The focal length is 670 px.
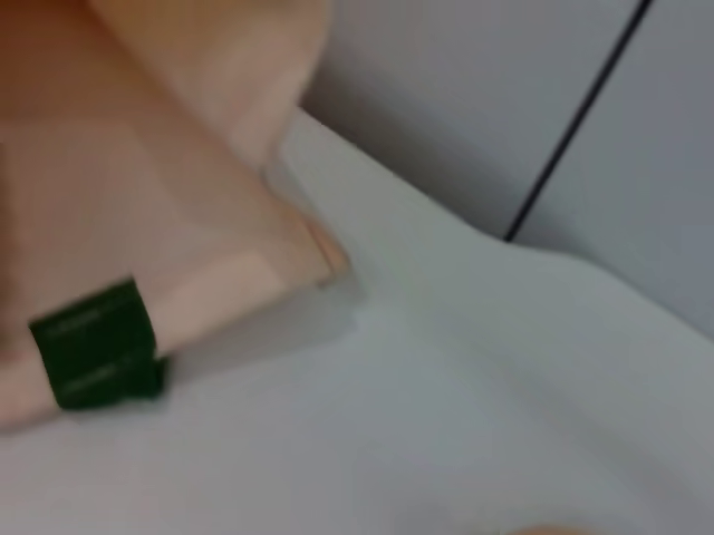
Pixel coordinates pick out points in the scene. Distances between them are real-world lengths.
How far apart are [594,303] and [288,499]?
155 mm

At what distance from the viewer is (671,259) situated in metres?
0.283

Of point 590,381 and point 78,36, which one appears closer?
point 590,381

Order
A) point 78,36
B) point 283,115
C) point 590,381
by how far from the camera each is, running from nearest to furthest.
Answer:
point 283,115, point 590,381, point 78,36

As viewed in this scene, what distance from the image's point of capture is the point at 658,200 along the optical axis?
271 mm

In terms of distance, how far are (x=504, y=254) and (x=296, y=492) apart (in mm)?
138

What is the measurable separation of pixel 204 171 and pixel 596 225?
6.73 inches

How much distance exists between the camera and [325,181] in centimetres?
30.4

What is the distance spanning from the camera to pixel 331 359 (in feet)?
0.836

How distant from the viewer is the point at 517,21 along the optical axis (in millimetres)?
263

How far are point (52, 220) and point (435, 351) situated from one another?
157 millimetres

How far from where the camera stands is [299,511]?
8.74 inches

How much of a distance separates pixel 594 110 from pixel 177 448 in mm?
198

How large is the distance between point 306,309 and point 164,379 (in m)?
0.059

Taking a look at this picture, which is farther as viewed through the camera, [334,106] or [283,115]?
[334,106]

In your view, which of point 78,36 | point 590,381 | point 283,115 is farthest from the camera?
point 78,36

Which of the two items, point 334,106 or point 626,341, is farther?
point 334,106

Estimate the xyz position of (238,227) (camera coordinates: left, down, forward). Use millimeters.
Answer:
(51, -17, 275)

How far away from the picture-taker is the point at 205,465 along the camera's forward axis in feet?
0.738

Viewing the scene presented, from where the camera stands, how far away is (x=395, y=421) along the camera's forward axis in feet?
0.805

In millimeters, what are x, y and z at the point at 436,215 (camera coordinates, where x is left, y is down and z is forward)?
(-33, -24, 305)

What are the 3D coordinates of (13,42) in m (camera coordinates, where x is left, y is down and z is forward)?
(0.161, -0.104, 0.312)

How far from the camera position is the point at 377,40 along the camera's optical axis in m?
0.312
